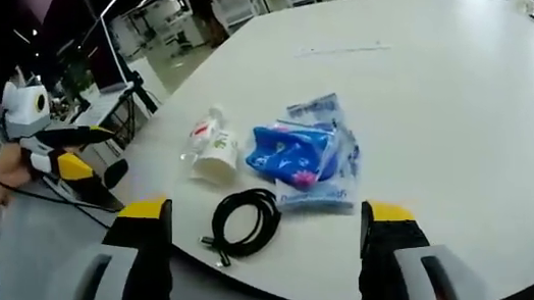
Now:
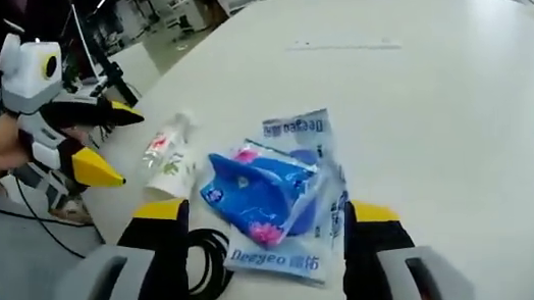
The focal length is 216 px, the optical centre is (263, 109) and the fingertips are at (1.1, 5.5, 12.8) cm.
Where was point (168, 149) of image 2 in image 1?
[211, 133]
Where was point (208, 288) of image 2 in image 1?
[260, 234]
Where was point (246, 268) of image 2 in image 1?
[293, 205]
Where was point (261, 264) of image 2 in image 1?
[305, 198]
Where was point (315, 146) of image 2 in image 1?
[330, 120]
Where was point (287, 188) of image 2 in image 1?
[317, 143]
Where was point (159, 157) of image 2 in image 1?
[204, 140]
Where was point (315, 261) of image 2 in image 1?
[343, 193]
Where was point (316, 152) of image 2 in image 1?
[332, 124]
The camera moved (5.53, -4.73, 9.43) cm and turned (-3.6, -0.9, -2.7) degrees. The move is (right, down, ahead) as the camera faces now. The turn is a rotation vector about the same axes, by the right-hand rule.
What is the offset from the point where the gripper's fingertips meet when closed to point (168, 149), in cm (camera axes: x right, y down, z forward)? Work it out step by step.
Same point in image 1: (211, 133)
Lens distortion: too large to triangulate
Estimated depth ~ 31.6 cm
Right of the camera ~ -15.2 cm
Down from the camera ~ 6.4 cm
Offset = (right, down, depth) - fingertips = (-15.2, 6.4, 31.6) - (1.1, 5.5, 12.8) = (-16.3, 0.9, 18.8) cm
Between the fingers? no
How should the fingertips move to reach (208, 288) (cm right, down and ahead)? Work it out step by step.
Same point in image 1: (260, 234)
Lens distortion: too large to triangulate
Estimated depth ~ 17.1 cm
Right of the camera ~ -6.1 cm
Down from the camera ~ 19.8 cm
Offset = (right, down, depth) - fingertips = (-6.1, 19.8, 17.1) - (1.1, 5.5, 12.8) = (-7.2, 14.3, 4.3) cm
Between the fingers? no
